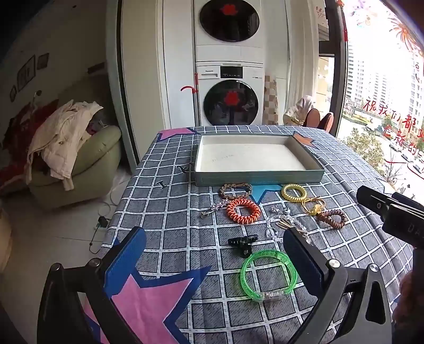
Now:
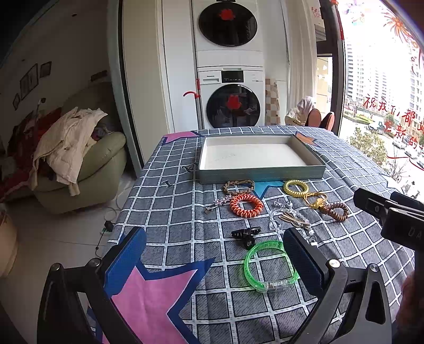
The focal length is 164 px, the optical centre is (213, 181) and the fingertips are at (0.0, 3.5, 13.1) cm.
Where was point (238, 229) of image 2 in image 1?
[234, 237]
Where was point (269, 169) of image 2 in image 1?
[267, 172]
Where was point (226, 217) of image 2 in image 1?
[223, 223]
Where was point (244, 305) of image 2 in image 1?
[240, 315]
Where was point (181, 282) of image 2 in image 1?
[176, 291]
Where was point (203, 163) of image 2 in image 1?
[199, 164]
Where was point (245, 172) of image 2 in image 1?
[242, 175]
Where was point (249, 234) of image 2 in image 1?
[246, 243]
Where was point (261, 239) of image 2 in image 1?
[258, 248]
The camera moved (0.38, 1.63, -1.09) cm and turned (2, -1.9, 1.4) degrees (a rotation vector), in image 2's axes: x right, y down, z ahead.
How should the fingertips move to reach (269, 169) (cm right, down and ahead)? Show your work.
Match in image 1: (267, 172)
Lens distortion: small
With the camera's turn undone = (267, 172) rotated by (-2, 1.9, -1.4) degrees = (273, 176)
Disparity in y = 176 − 169 = 7 px, too small to triangulate
Estimated depth ≈ 31.5 cm
Right of the camera ≈ 11.2 cm
Down from the camera ≈ -2.3 cm
From the fingertips = (right, down, depth) − fingertips = (11.2, -2.3, 31.5) − (0.0, 3.5, 13.1) = (11.2, -5.8, 18.4) cm
Between the fingers? no
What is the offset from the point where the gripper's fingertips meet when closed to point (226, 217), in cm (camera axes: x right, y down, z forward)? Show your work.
Match in image 1: (223, 223)
Lens distortion: small
With the camera's turn undone = (223, 223) rotated by (-2, 1.9, -1.4) degrees = (230, 229)
Disparity in y = 229 − 217 = 12 px
Pixels from centre = 229 − 181 = 48 px
Depth = (focal length × move down − pixels from centre × move ahead) / disparity = (164 × 1.63 − 48 × (-1.09)) / 12 = (267.32 − (-52.32)) / 12 = 319.64 / 12 = 26.6 cm
Right of the camera ≈ 2.2 cm
Down from the camera ≈ 6.1 cm
From the fingertips = (right, down, depth) − fingertips = (2.2, 6.1, 26.6) − (0.0, 3.5, 13.1) = (2.2, 2.6, 13.5) cm
Between the fingers? no
